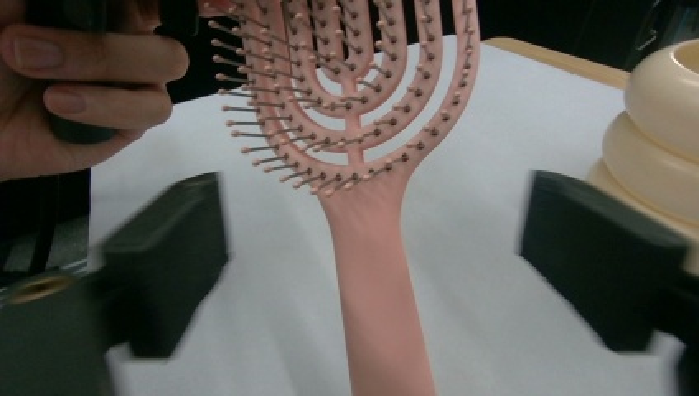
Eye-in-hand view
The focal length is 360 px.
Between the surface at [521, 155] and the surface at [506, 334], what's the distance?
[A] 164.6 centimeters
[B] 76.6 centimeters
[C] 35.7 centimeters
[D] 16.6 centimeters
[D]

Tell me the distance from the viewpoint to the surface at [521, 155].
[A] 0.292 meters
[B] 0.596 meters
[A]

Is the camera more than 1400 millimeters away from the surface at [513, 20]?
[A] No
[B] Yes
[A]

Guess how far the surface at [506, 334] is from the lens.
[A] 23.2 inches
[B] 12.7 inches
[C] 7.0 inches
[C]

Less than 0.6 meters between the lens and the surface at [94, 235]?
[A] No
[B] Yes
[B]

